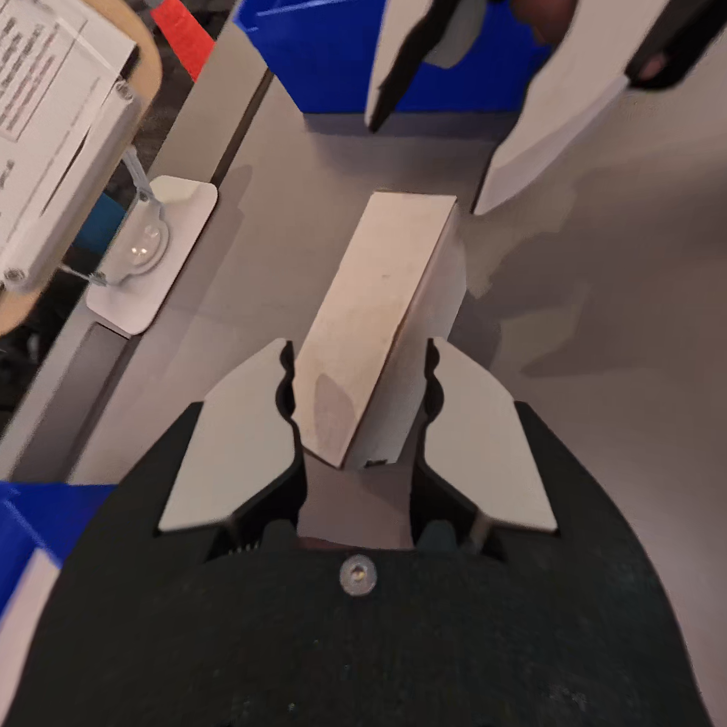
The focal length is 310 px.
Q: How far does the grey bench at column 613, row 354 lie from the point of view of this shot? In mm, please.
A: 209 mm
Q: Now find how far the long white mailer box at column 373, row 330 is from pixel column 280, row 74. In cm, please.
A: 36.7 cm
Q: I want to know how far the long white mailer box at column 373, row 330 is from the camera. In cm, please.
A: 15.7 cm
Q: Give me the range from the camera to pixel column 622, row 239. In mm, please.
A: 223 mm
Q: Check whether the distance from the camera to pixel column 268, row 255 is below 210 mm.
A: no
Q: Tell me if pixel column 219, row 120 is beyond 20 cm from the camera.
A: yes
